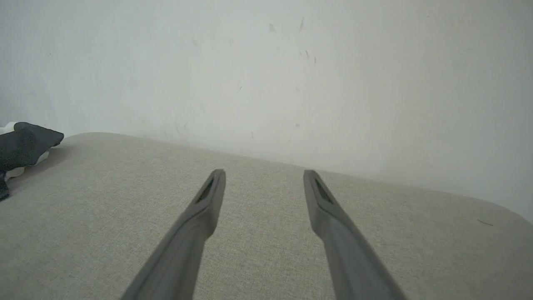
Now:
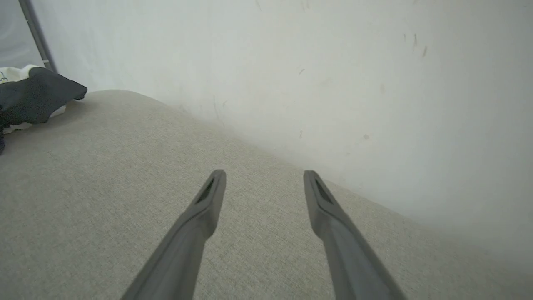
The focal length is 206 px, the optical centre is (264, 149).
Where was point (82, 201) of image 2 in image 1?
[98, 206]
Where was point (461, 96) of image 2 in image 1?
[342, 84]
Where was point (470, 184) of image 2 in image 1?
[368, 139]
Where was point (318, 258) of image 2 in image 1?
[271, 199]
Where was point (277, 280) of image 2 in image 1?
[246, 214]
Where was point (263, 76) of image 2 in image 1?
[213, 96]
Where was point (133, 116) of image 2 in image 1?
[111, 148]
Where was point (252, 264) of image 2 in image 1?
[229, 211]
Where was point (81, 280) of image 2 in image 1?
[118, 244]
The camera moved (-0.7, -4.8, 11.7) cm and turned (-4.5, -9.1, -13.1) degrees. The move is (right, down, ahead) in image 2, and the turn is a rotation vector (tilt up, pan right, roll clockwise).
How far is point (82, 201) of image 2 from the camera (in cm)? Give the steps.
In image 1: (98, 206)
Lens distortion: too large to triangulate
Depth ≈ 21.4 cm
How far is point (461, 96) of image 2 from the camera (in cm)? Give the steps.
In image 1: (342, 84)
Lens distortion: too large to triangulate
Depth ≈ 26.4 cm
